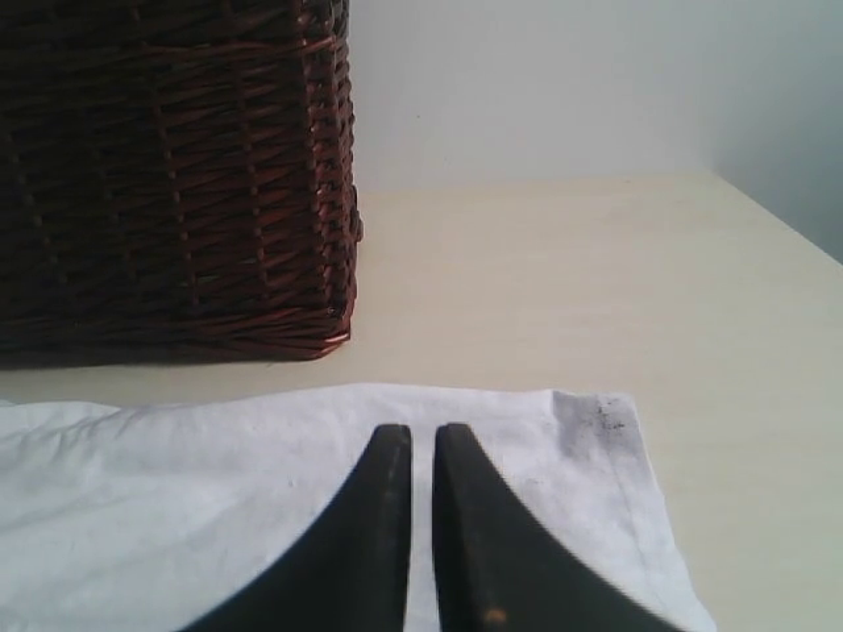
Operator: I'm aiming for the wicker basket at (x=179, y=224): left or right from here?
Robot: left
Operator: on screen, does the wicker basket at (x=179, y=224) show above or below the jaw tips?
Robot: above
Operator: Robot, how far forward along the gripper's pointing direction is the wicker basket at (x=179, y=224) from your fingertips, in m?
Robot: 0.29 m
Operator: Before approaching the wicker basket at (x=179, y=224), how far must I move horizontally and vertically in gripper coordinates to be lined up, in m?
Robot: 0.14 m left, then 0.03 m down
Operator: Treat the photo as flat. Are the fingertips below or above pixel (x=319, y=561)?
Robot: above
